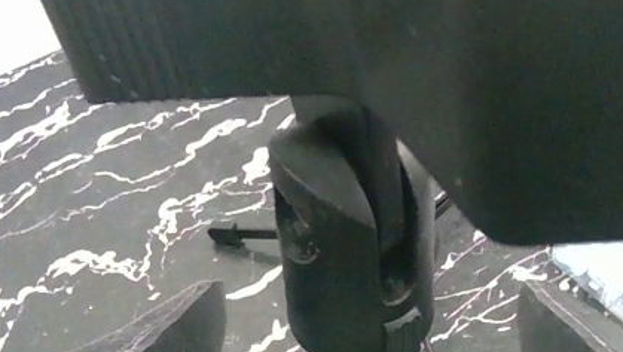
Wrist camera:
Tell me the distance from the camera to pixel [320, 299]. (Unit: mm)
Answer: 91 millimeters
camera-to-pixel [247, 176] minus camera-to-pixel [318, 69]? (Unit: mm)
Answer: 415 millimeters
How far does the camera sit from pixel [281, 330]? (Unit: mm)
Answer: 385 millimeters
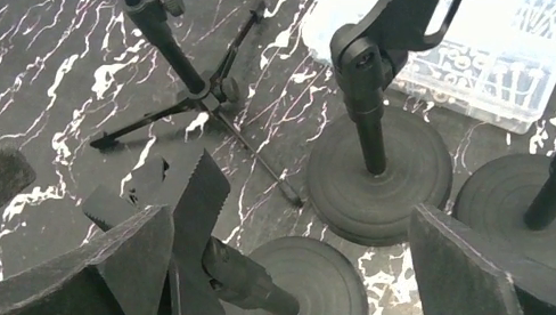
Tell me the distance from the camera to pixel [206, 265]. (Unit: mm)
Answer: 202 millimeters
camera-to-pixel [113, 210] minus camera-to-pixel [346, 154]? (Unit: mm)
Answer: -213 millimeters
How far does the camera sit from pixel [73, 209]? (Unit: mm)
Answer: 457 millimeters
